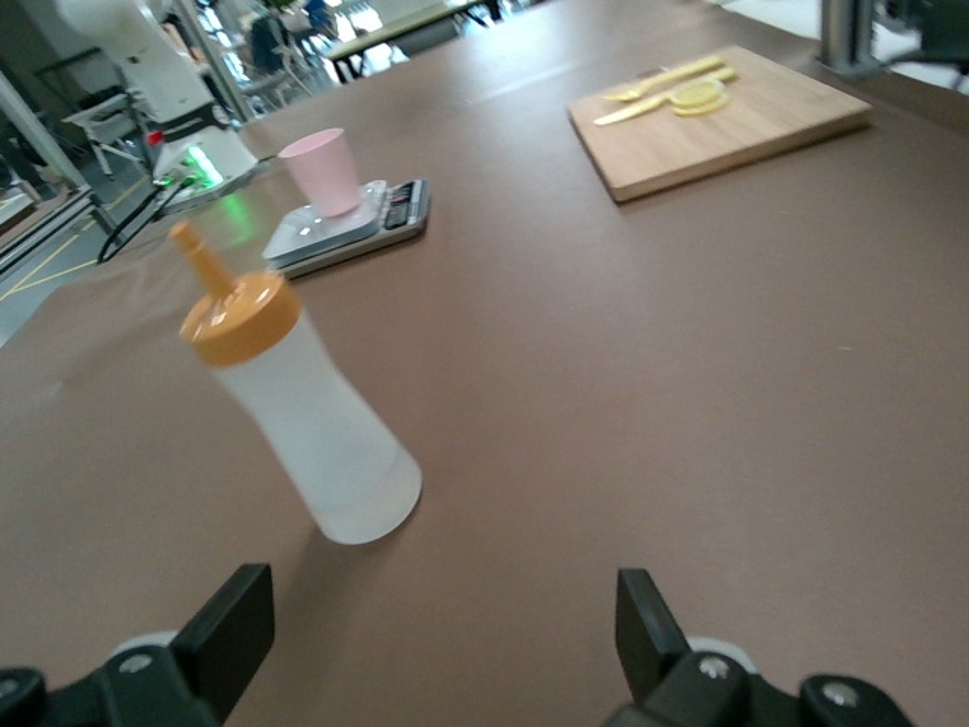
Q1. If two balls were rolled at equal speed straight from the camera, one to the pink cup and one to the bottle at x=250, y=329, which object would be hit first, the pink cup or the bottle at x=250, y=329?
A1. the bottle

Q2. With focus locked on the pink cup, does the bottle at x=250, y=329 sit behind the focus or in front of the focus?
A2. in front of the focus

Q3. Suppose the picture is drawn on a screen starting at its bottom row. Which shows up first, the pink cup or the bottle at x=250, y=329?
A3. the bottle

